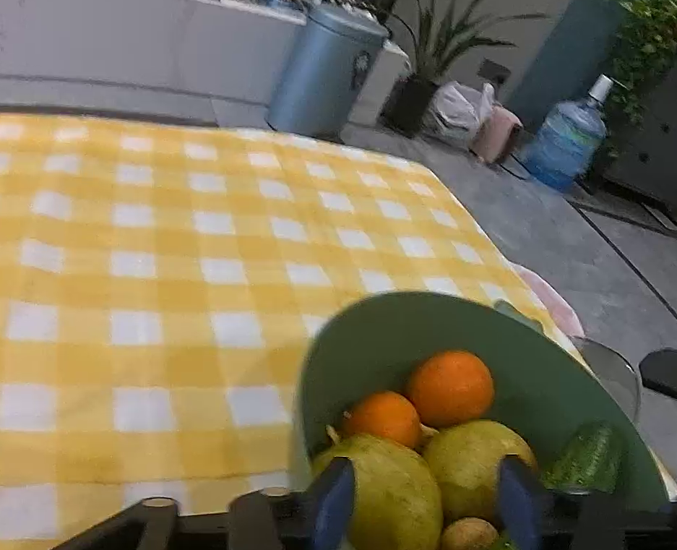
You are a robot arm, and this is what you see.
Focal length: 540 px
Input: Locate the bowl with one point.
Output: (357, 357)
